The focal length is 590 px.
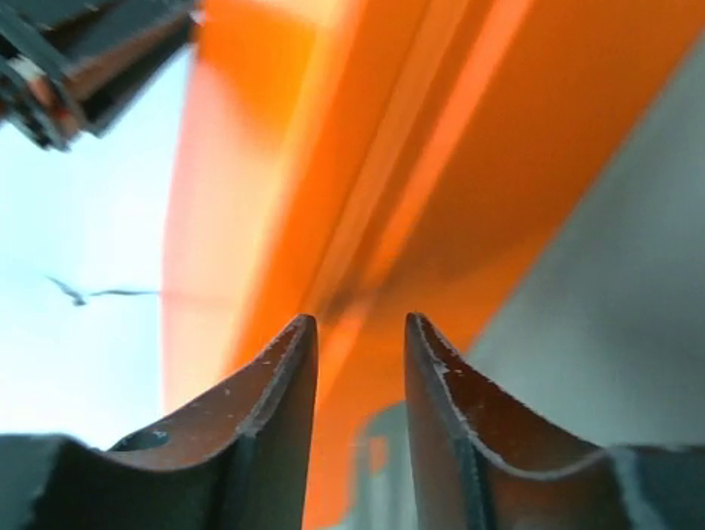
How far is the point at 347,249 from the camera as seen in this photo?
142mm

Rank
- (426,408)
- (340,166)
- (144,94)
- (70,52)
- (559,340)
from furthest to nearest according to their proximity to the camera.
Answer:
(144,94)
(70,52)
(559,340)
(340,166)
(426,408)

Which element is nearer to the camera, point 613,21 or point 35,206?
point 613,21

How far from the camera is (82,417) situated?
547 millimetres

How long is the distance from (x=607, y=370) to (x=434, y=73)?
8.3cm

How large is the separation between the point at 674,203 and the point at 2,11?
10.23 inches

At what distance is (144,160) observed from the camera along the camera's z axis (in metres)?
0.476

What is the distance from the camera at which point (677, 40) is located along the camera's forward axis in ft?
0.386

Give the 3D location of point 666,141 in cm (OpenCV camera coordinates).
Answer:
(7.0, -2.7, 12.7)

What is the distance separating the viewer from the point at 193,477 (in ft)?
0.145

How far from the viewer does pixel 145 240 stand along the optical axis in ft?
1.647

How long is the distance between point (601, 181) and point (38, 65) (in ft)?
0.728

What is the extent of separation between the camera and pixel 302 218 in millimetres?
133

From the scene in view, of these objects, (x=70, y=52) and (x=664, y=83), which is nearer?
(x=664, y=83)

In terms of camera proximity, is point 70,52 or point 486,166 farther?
point 70,52

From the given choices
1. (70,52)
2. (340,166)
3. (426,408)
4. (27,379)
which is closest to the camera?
(426,408)

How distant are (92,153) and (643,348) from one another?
0.436 metres

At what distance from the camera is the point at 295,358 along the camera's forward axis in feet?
0.365

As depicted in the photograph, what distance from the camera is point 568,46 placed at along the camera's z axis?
11.1 centimetres

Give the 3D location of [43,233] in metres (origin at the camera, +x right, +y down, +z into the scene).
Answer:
(-0.244, -0.025, 0.473)

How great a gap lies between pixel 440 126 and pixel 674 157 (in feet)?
0.173

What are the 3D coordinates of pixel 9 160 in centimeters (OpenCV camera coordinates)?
(-25.5, -7.8, 44.4)

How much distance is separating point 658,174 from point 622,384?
4.9 centimetres
